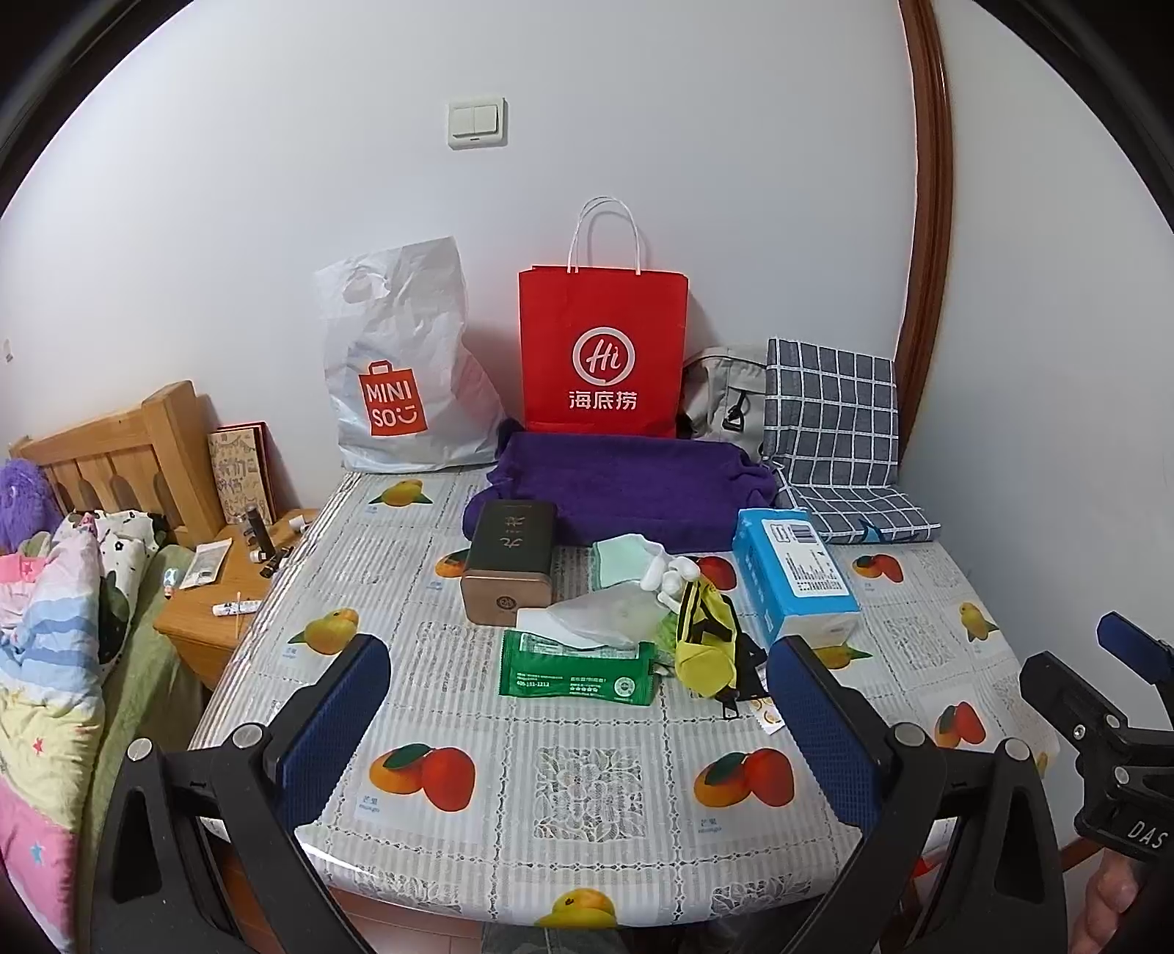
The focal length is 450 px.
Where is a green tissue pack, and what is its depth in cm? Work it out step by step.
Location: (577, 667)
Edges: (500, 662), (655, 676)
Size in pixels = √((655 - 500)² + (676 - 662)²) = 156 px
Actual size ≈ 12.8 cm
Depth = focal length · actual size / size in pixels = 450 · 12.8 / 156 = 36.9 cm
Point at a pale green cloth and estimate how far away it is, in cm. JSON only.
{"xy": [620, 558], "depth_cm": 47.0}
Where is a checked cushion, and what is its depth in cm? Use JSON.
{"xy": [833, 433], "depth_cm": 59.2}
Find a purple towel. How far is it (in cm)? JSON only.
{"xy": [624, 481], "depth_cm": 61.7}
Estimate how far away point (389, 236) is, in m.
0.580
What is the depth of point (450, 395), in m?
0.537
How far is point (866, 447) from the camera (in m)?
0.604
